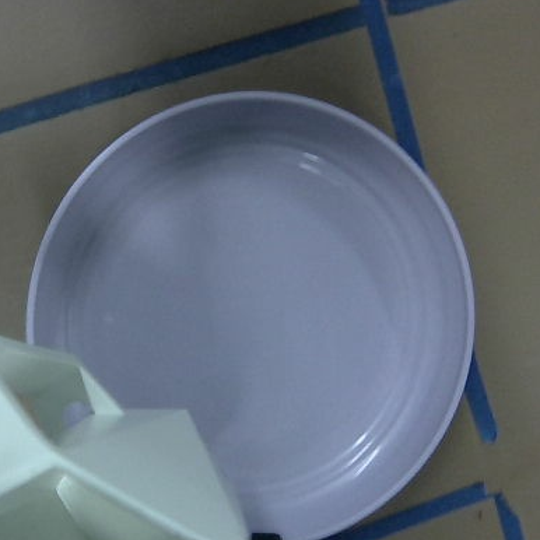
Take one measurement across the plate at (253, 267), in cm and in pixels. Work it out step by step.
Real size: about 20.2 cm
Edge pixels: (105, 150), (440, 437)
Apparent size = sqrt((440 - 105)^2 + (437 - 150)^2) = 441 px
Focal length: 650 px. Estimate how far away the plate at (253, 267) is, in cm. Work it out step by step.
Distance = focal length * real size / apparent size = 650 * 20.2 / 441 = 29.8 cm
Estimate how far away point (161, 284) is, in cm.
30.9
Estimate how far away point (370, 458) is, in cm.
31.4
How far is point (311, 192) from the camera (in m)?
0.32
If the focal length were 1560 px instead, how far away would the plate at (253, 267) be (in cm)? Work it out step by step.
Distance = focal length * real size / apparent size = 1560 * 20.2 / 441 = 71.5 cm
